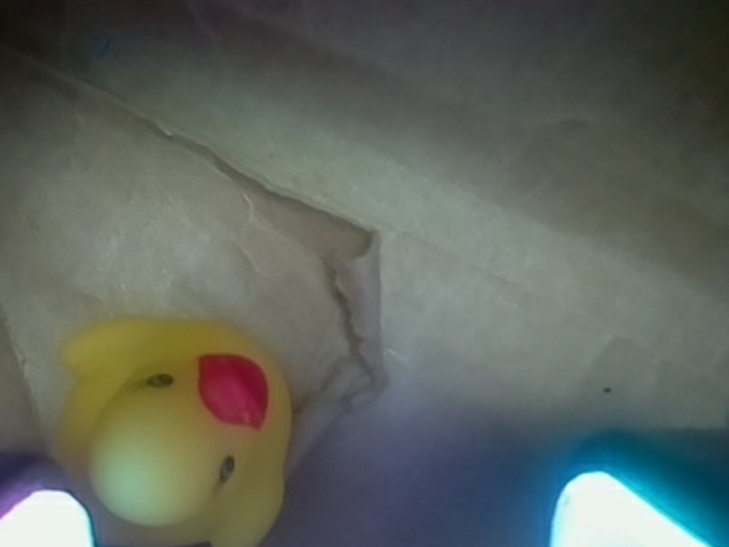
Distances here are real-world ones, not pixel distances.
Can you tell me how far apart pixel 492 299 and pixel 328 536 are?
4.4 cm

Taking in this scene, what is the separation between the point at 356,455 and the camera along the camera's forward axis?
9.3 cm

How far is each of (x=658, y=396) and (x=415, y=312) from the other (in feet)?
0.133

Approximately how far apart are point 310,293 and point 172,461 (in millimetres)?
35

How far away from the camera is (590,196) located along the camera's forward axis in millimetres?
94

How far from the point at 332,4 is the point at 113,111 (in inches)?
1.50

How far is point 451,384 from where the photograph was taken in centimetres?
9.6

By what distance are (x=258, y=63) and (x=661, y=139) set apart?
6.0 centimetres

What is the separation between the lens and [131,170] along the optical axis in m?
0.093

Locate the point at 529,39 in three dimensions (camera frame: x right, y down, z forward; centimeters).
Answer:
(2.2, -3.2, 8.4)

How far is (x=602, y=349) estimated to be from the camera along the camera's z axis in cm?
9.8

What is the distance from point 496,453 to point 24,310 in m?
0.077

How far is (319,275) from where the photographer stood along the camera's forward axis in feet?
0.310

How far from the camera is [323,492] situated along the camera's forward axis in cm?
9.3

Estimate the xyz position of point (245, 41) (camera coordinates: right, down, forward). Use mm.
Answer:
(-18, -36, 92)

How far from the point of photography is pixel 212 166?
9.4cm

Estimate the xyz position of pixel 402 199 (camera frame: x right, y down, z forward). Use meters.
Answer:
(0.006, -0.011, 0.096)

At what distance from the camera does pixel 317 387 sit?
0.306 feet
